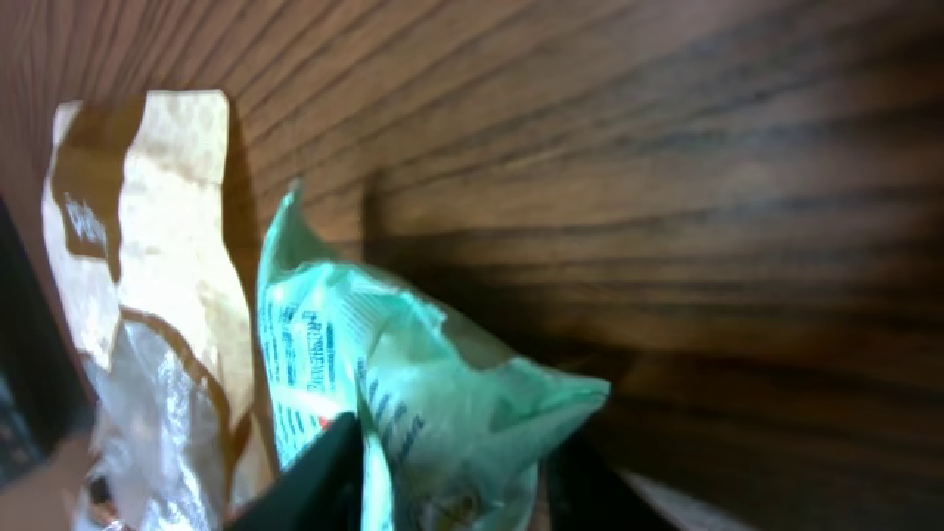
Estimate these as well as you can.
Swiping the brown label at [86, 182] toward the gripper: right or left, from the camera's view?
Right

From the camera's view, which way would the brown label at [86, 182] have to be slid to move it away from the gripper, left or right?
Left

